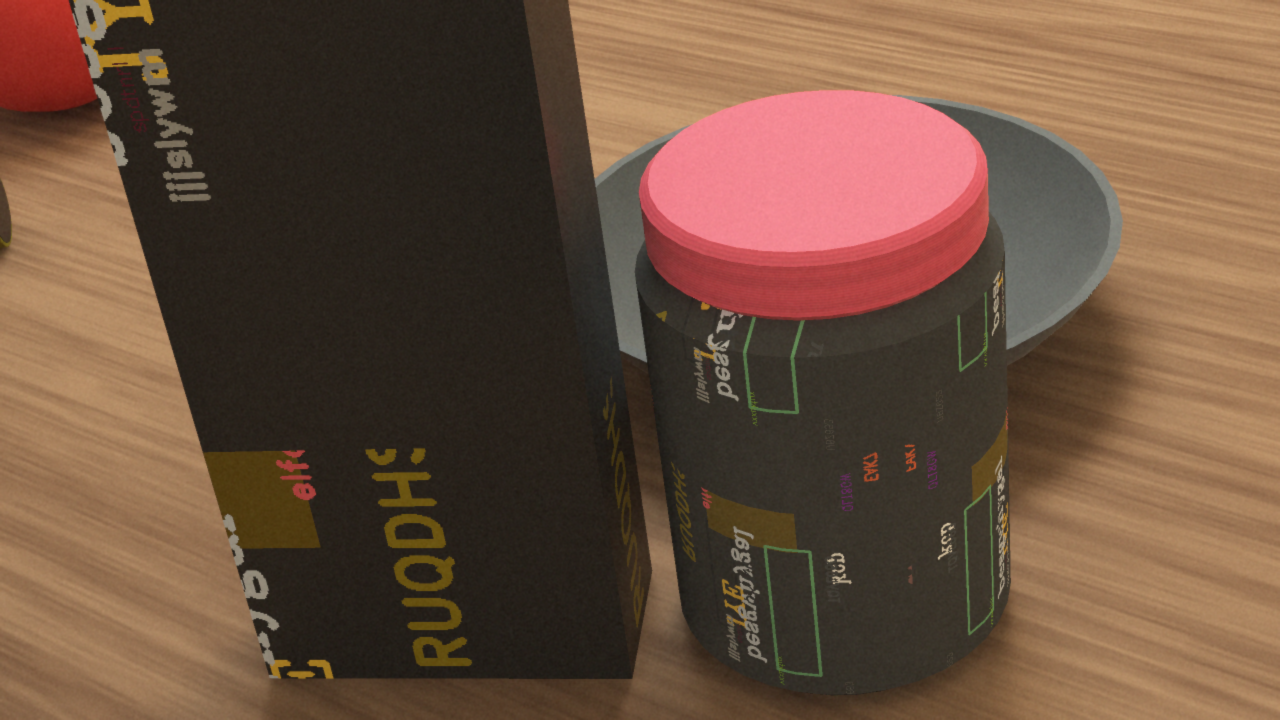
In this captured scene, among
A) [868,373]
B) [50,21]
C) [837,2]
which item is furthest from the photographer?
[837,2]

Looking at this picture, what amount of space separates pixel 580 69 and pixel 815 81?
0.084 metres

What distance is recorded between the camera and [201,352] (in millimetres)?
405

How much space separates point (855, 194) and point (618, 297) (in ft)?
0.552

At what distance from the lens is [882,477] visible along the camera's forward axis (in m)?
0.391

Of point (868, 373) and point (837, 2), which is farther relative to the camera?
point (837, 2)

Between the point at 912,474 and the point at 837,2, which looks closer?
the point at 912,474

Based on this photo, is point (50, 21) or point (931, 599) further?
point (50, 21)

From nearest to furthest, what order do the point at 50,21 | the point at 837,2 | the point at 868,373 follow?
the point at 868,373 → the point at 50,21 → the point at 837,2

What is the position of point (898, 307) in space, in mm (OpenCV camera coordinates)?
(48, -10, 377)

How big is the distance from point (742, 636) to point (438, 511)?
0.069 m

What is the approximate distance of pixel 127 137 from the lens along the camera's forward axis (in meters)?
0.378

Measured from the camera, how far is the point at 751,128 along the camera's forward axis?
1.344 ft

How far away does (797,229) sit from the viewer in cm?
37.5

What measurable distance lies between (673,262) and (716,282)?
1.1cm

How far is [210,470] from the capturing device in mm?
423

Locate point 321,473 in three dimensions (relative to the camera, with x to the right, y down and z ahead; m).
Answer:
(-0.066, 0.024, 0.419)

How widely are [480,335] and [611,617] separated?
7.5 centimetres

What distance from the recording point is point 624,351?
49.2 centimetres

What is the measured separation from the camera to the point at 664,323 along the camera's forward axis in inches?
15.39

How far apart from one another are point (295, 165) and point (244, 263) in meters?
0.026

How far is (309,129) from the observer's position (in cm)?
37.2

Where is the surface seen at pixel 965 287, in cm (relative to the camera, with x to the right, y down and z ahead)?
(6.2, -1.4, 38.4)
